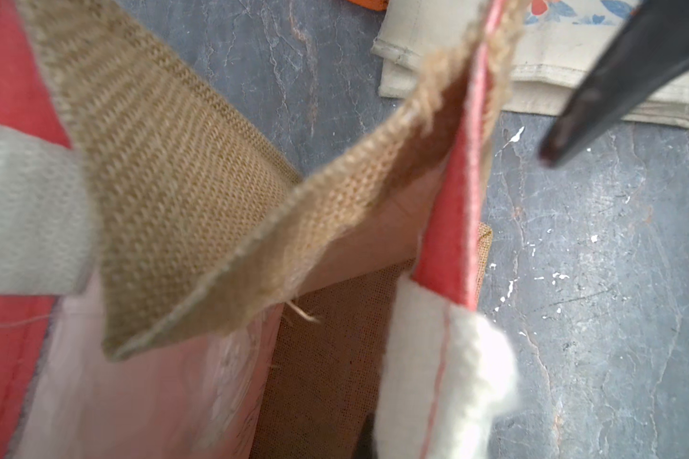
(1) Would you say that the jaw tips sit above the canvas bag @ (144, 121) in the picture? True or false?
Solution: false
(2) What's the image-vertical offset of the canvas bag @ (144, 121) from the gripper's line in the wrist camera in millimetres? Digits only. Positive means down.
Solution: -77
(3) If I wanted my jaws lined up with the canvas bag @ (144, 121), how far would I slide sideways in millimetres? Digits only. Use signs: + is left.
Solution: 60
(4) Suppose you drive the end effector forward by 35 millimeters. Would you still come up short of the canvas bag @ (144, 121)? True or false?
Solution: false
